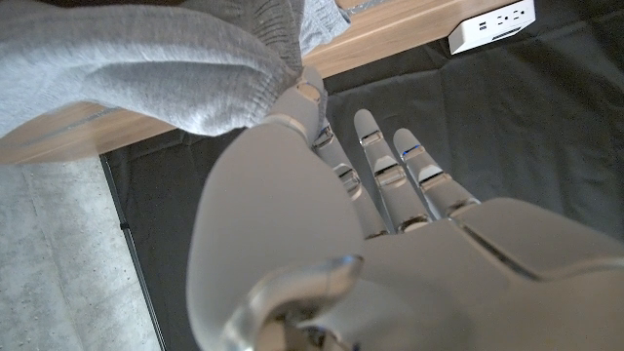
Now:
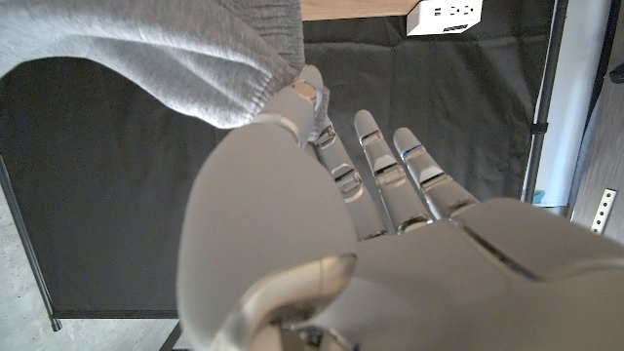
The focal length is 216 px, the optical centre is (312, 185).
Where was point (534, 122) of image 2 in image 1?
out of view
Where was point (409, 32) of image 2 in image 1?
[453, 51]
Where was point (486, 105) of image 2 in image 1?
[565, 99]
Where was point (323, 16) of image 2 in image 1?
[364, 61]
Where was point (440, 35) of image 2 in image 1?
[490, 44]
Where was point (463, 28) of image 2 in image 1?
[516, 31]
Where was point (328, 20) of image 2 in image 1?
[369, 64]
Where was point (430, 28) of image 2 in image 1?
[477, 41]
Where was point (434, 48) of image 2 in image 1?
[486, 57]
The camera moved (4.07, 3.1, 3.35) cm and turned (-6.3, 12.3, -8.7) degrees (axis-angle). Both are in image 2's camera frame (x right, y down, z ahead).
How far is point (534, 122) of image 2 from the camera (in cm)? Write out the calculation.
Same point in image 1: out of view, so can't triangulate
Estimated depth ≈ 57.2 cm
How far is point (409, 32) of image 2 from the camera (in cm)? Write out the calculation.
Same point in image 1: (453, 51)
Lens distortion: small, but non-square pixels can throw off triangulation
Estimated depth ≈ 53.3 cm
